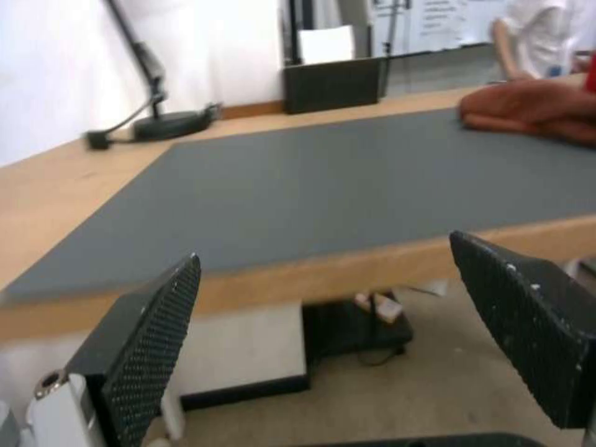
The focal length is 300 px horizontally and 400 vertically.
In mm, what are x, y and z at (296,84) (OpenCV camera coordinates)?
(-3, -226, 669)

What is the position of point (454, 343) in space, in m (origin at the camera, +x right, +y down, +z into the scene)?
(0.582, 0.339, 1.131)

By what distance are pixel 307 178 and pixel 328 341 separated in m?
0.853

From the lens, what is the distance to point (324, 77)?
668 mm

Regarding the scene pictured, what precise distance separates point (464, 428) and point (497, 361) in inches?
11.05

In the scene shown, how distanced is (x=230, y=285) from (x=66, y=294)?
10.1cm

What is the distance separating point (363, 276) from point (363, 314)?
1021 mm

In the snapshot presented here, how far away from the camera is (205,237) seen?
0.230 metres

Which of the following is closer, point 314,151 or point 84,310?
point 84,310

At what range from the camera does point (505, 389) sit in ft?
3.258

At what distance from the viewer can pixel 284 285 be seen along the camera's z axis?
0.639 feet

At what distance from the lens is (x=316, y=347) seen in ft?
3.532

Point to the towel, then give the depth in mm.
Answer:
[534, 111], 350 mm

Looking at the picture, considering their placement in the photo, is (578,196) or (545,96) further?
(545,96)

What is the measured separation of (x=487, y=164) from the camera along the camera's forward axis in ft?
0.980

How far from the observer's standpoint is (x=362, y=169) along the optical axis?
0.324 metres

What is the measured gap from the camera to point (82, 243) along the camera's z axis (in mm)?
243

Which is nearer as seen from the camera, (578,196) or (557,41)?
(578,196)
